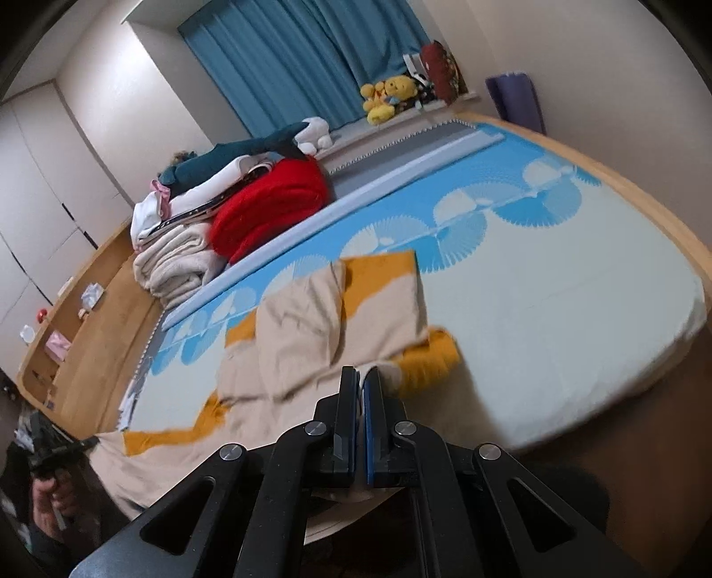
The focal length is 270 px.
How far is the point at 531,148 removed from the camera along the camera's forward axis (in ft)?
2.286

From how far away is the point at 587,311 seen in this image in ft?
1.115

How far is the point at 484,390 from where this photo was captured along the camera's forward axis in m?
0.366

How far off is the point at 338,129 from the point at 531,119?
1.359m

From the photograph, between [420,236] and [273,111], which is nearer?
[420,236]

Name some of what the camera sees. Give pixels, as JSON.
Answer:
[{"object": "wooden headboard shelf", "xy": [75, 311]}, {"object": "garment", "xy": [338, 319]}]

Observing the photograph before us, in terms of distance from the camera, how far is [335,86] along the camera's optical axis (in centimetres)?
158.9

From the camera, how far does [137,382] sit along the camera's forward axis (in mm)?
998

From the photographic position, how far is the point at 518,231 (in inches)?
20.84

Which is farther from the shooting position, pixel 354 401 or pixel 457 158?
pixel 457 158

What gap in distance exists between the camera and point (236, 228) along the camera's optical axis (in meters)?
1.092

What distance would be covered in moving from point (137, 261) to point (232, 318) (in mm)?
897

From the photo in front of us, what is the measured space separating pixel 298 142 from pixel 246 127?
2.618ft

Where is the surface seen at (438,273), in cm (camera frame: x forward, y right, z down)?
(56.9, 17.3, -5.9)

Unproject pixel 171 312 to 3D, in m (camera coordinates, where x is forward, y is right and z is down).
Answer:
(1.317, -1.072, 0.065)

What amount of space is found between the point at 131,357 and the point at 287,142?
1356mm

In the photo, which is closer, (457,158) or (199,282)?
(457,158)

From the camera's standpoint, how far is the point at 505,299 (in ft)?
1.462
